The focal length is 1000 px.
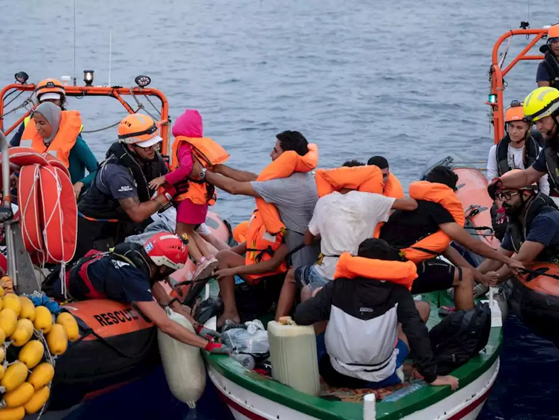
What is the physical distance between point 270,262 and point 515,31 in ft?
18.3

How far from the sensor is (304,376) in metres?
6.05

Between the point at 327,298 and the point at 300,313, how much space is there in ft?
0.71

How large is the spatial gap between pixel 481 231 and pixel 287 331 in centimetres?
360

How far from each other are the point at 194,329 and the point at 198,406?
2.64 ft

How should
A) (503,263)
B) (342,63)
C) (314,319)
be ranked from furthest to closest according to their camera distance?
(342,63) → (503,263) → (314,319)

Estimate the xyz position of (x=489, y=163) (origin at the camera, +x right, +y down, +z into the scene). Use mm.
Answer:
(2041, -456, 9843)

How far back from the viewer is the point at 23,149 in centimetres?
680

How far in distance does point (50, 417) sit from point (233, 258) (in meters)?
1.84

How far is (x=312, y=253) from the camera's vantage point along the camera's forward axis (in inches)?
283

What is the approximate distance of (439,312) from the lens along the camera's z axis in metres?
7.62

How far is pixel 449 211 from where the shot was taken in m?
6.86

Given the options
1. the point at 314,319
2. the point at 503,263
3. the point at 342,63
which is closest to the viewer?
the point at 314,319

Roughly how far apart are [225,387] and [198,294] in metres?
1.38

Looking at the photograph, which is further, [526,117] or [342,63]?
[342,63]

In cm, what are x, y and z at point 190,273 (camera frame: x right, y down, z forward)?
(-74, 52, 832)

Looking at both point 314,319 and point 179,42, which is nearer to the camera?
point 314,319

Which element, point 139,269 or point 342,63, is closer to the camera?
point 139,269

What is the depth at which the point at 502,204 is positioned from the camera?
25.0 ft

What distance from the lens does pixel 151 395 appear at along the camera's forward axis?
7.58 metres

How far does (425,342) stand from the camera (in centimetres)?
577

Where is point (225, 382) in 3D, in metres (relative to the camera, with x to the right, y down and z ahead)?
(-0.35, 1.12, 6.55)

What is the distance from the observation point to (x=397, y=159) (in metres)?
18.4
